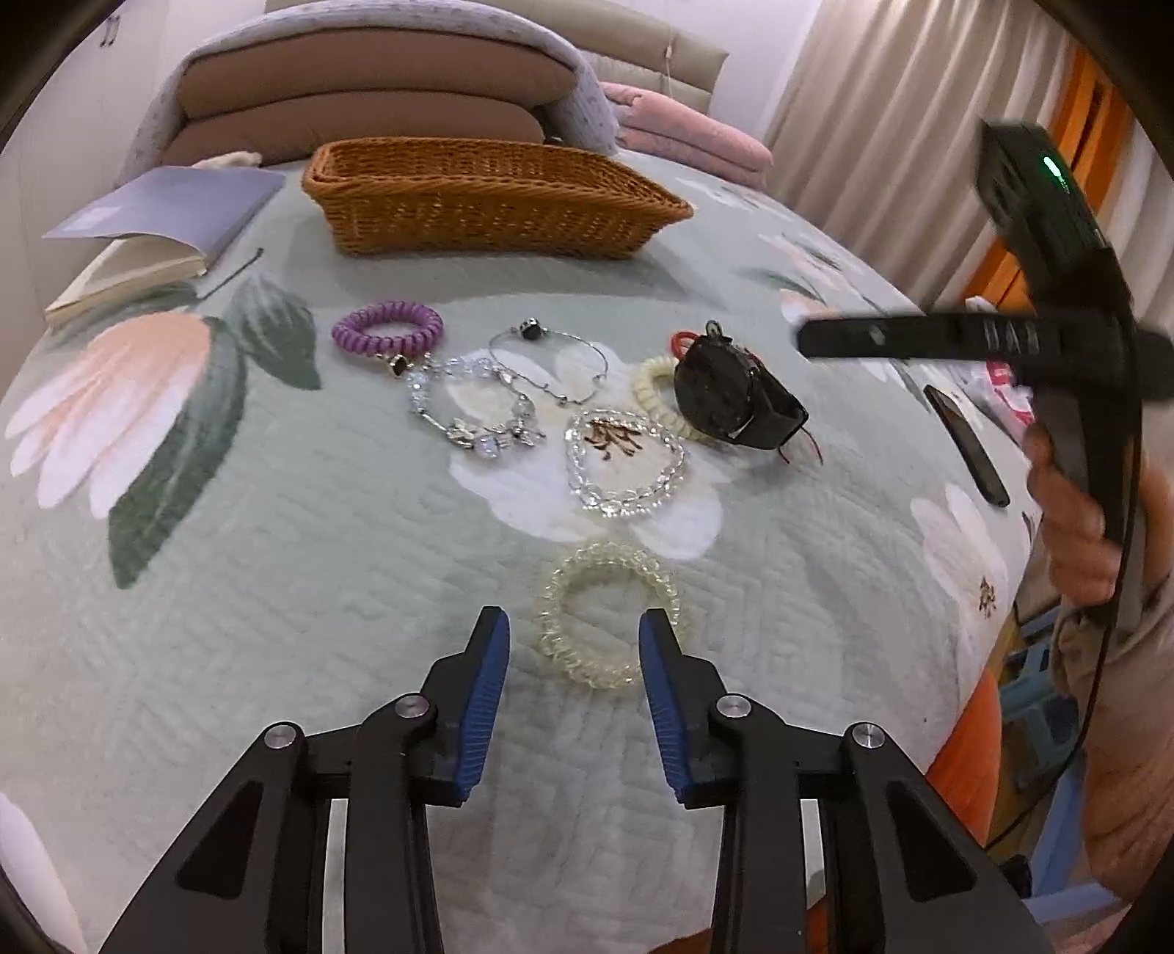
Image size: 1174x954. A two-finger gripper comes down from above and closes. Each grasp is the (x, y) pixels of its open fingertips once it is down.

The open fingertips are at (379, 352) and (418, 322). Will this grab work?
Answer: No

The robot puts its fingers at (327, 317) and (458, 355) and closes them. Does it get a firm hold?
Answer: Yes

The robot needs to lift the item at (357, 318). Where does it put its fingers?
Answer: [[312, 339], [462, 330]]

